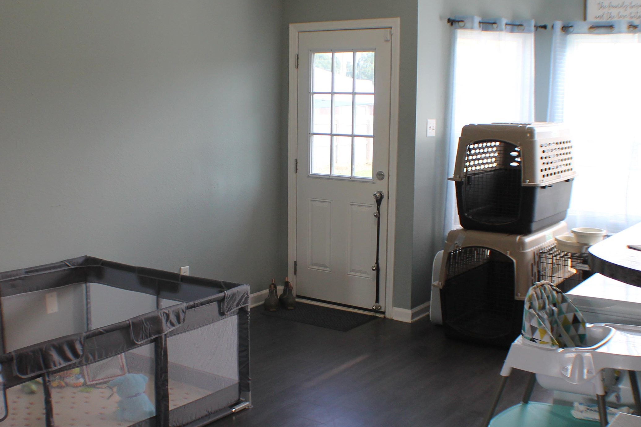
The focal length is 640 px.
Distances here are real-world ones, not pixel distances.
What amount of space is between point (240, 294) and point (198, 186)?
51.5 inches

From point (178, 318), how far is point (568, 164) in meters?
2.64

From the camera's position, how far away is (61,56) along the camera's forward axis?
10.3 ft

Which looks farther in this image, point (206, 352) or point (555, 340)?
point (206, 352)

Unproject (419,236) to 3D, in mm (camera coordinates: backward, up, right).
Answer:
(-4357, -159, 668)

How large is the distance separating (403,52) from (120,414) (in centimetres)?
281

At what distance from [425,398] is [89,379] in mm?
1565

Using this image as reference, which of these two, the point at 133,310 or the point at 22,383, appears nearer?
the point at 22,383

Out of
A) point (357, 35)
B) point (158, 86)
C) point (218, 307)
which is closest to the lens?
point (218, 307)

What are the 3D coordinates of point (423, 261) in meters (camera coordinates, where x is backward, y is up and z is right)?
(-4.44, -0.33, 0.71)

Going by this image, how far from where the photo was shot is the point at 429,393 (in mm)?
3200

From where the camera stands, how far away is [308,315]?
4433mm

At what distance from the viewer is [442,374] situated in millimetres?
3435

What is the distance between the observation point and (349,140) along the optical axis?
448 centimetres

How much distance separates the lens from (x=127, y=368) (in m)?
2.61

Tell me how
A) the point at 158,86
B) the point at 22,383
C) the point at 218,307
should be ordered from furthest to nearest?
the point at 158,86 → the point at 218,307 → the point at 22,383

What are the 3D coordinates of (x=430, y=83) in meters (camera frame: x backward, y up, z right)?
(-4.30, 0.87, 0.73)

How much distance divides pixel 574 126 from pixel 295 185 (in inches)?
79.4

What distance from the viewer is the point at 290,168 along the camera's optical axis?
4714 mm

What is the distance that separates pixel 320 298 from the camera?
15.5 feet

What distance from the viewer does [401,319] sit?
172 inches

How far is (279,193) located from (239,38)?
116cm

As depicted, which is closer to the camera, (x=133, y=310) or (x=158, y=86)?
(x=133, y=310)
